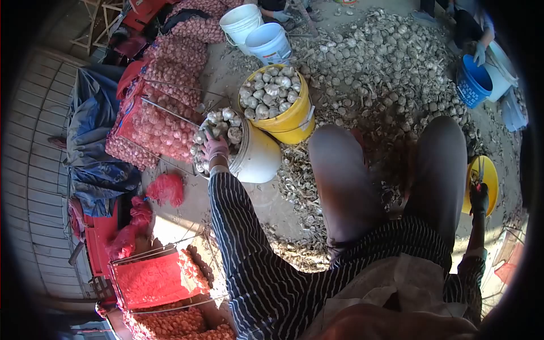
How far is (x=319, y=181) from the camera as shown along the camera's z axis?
0.418 meters

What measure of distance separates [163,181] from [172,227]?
1.360ft

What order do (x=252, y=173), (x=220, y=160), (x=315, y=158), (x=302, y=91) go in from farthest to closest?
(x=252, y=173) → (x=302, y=91) → (x=220, y=160) → (x=315, y=158)

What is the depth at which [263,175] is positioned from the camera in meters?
0.860

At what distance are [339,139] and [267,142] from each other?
46.7 cm

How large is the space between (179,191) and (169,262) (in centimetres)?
57.2

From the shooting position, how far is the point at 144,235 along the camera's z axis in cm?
142.3

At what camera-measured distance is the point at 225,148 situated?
562 mm

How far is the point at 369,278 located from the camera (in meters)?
0.206

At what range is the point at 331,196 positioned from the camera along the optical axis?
406 millimetres

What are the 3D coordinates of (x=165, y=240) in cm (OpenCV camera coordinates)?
(-97.7, 68.2, 133.5)

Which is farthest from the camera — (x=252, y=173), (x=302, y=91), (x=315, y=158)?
(x=252, y=173)

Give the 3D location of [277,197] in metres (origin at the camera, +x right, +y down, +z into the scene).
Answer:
(0.046, 0.157, 0.921)

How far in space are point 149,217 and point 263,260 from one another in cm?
175.8

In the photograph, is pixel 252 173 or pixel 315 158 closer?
pixel 315 158

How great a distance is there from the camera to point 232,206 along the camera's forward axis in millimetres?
379

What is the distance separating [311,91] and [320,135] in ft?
2.146

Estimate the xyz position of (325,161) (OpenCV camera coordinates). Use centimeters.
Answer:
(13.1, -1.5, 38.9)

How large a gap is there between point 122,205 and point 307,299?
2.691 metres

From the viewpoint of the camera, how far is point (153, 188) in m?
1.356

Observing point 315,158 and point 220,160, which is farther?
point 220,160

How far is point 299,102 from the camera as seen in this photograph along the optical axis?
0.596 m

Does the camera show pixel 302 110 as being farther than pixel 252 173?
No
